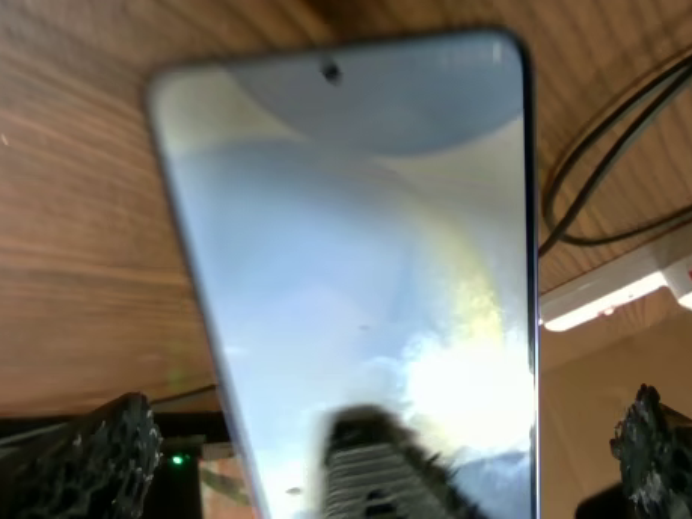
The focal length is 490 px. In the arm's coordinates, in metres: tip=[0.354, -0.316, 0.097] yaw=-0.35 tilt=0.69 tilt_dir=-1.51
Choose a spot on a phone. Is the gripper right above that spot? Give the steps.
Phone: at (347, 151)
Going straight down, the gripper lands at: (365, 328)
Offset right in the image ≈ 0.005 m, after correcting for the viewing angle (in raw pixels, the point is left of the landing spot)
Offset up in the image ≈ 0.027 m
Image right, in the arm's axes = (cos(yaw), sin(yaw)) = (cos(-0.35), sin(-0.35)) = (0.939, -0.343)
Image up, in the arm's axes = (-sin(yaw), cos(yaw)) = (0.343, 0.939)
Move = offset right × image right + offset up × image up = 0.005 × (0.939, -0.343) + 0.027 × (0.343, 0.939) = (0.014, 0.024) m
New position = tip + move = (0.354, -0.316) + (0.014, 0.024) = (0.368, -0.292) m
Length of the move = √(0.014² + 0.024²) = 0.028 m
Lined up (within 0.02 m)? 0.028 ≥ 0.02, so no
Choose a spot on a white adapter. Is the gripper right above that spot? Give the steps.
White adapter: at (689, 261)
Going straight down, the gripper lands at: (365, 328)
Offset right in the image ≈ 0.243 m
Offset up in the image ≈ -0.209 m, after correcting for the viewing angle (in raw pixels, the point is above the landing spot)
Image right, in the arm's axes = (cos(yaw), sin(yaw)) = (cos(-0.35), sin(-0.35)) = (0.939, -0.343)
Image up, in the arm's axes = (-sin(yaw), cos(yaw)) = (0.343, 0.939)
Move = offset right × image right + offset up × image up = 0.243 × (0.939, -0.343) + (-0.209) × (0.343, 0.939) = (0.156, -0.280) m
New position = tip + move = (0.354, -0.316) + (0.156, -0.280) = (0.510, -0.596) m
Length of the move = √(0.156² + (-0.280)²) = 0.321 m
Lined up (within 0.02 m)? 0.321 ≥ 0.02, so no
